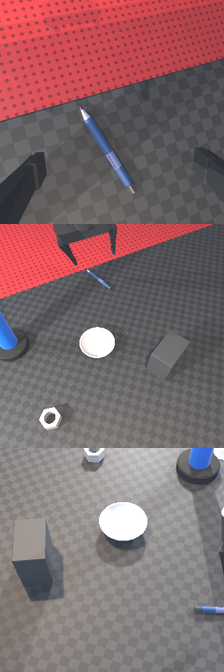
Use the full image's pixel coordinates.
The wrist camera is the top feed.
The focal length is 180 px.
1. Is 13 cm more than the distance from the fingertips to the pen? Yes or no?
yes
